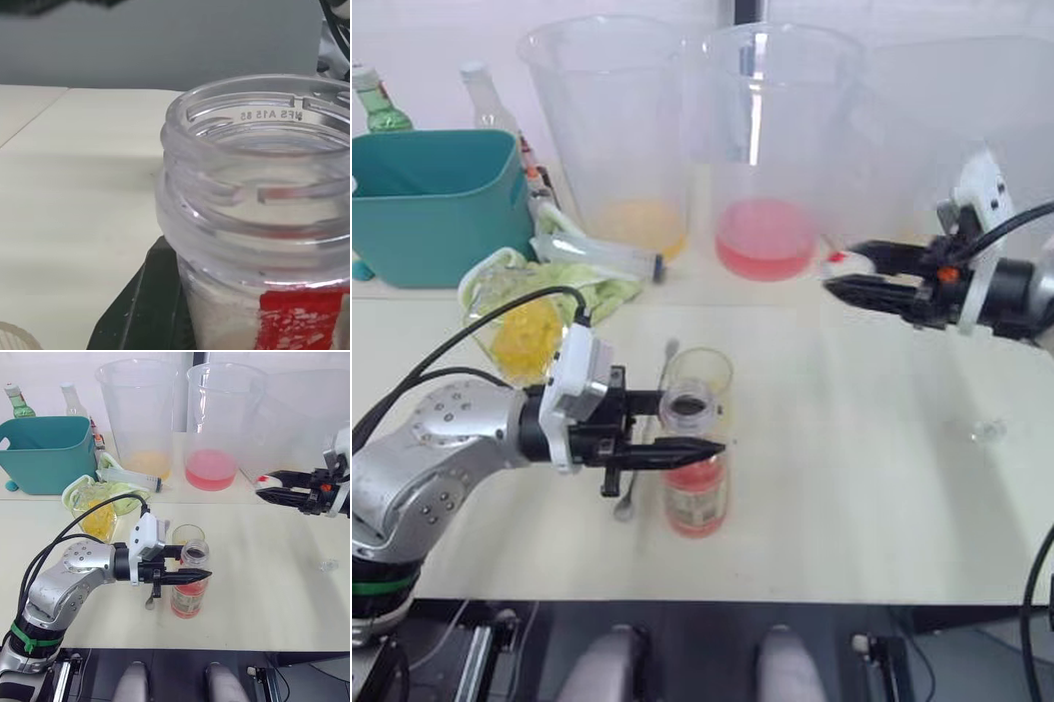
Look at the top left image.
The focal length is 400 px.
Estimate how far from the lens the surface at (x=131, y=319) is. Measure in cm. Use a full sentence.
The estimated depth of the surface at (x=131, y=319) from the camera is 6.1 cm.
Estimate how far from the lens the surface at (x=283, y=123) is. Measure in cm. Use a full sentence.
The estimated depth of the surface at (x=283, y=123) from the camera is 7.2 cm.
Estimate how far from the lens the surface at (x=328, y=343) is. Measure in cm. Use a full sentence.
The estimated depth of the surface at (x=328, y=343) from the camera is 5.6 cm.
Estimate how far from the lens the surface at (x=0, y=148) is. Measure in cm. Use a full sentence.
The estimated depth of the surface at (x=0, y=148) from the camera is 49.1 cm.
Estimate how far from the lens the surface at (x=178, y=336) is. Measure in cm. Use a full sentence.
The estimated depth of the surface at (x=178, y=336) from the camera is 5.8 cm.
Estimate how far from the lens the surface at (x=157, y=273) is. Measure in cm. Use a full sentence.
The estimated depth of the surface at (x=157, y=273) from the camera is 6.7 cm.
